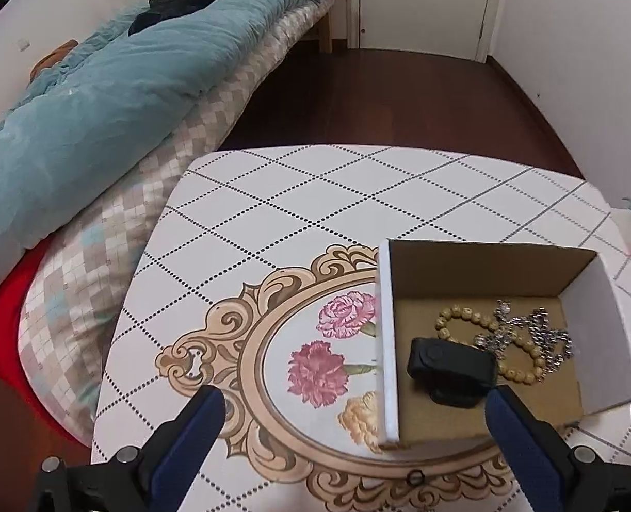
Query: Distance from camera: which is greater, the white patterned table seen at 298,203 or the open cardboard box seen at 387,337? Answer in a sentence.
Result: Of the white patterned table seen at 298,203 and the open cardboard box seen at 387,337, the camera is farther from the white patterned table.
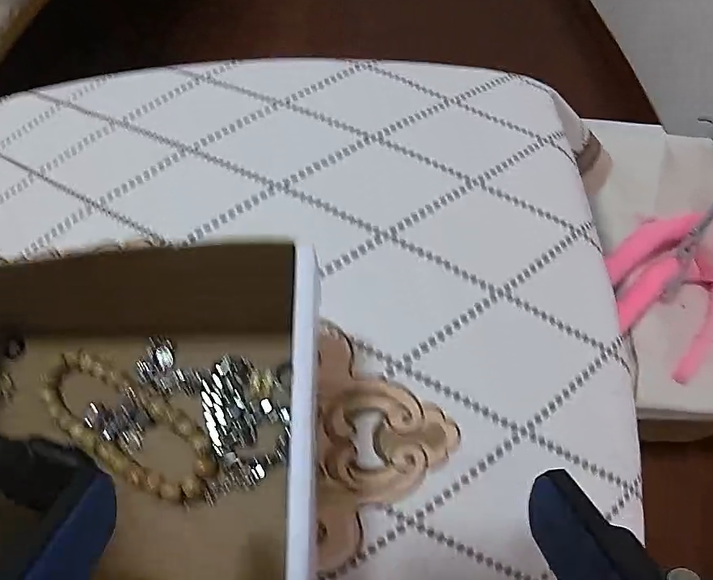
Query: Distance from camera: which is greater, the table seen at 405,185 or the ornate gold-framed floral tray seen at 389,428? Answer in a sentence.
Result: Of the table seen at 405,185 and the ornate gold-framed floral tray seen at 389,428, the camera is farther from the table.
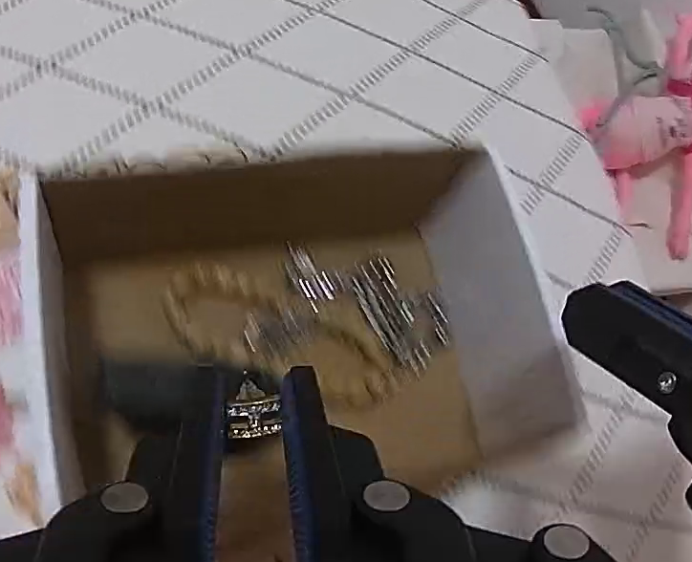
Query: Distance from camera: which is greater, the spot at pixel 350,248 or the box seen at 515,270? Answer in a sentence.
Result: Of the spot at pixel 350,248 and the box seen at 515,270, the camera is farther from the spot at pixel 350,248.
